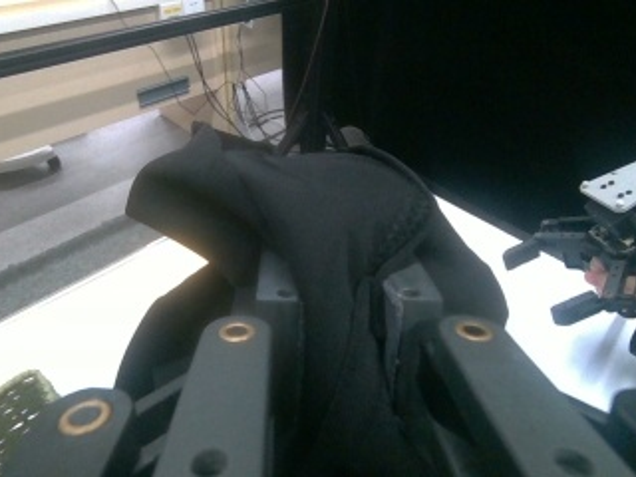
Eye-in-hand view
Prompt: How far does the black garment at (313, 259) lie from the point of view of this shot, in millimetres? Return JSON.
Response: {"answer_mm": 90}

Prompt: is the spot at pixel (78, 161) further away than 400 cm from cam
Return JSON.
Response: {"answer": false}

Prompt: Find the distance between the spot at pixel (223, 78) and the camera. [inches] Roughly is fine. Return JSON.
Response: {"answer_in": 65}

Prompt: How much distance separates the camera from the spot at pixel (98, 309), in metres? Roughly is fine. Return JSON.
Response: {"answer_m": 0.53}

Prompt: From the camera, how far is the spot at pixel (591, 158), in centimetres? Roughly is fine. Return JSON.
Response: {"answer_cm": 113}

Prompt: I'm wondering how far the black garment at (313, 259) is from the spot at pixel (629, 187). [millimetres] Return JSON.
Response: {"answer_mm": 429}

